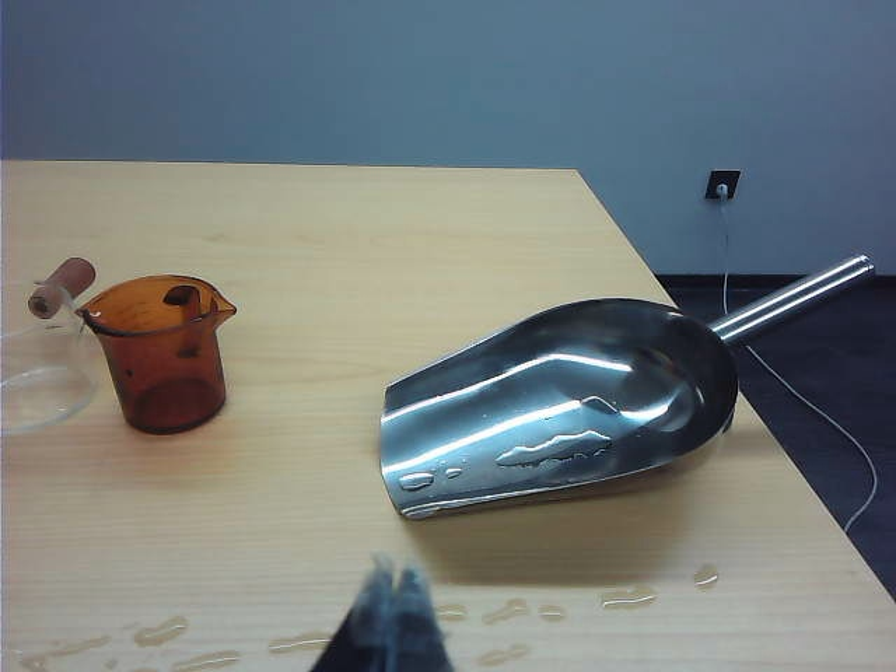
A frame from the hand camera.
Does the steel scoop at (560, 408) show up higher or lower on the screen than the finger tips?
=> Higher
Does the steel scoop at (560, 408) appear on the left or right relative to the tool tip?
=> Right
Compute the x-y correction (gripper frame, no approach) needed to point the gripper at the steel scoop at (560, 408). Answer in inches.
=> Right 2.1 inches; down 4.0 inches
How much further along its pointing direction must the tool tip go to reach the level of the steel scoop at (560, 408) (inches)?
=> 6.8 inches
